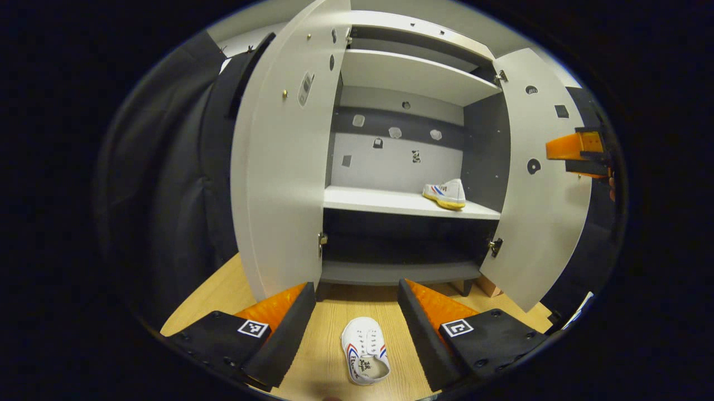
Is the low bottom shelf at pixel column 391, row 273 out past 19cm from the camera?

Yes.

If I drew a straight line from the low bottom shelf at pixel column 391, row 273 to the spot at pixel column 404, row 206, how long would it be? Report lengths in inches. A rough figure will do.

7in.

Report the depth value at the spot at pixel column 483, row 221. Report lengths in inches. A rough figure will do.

18in.

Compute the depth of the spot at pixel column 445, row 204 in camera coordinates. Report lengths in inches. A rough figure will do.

15in.

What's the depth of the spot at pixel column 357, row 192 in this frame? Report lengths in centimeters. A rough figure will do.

51cm.

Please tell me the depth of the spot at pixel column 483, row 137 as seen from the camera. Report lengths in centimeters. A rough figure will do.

46cm.

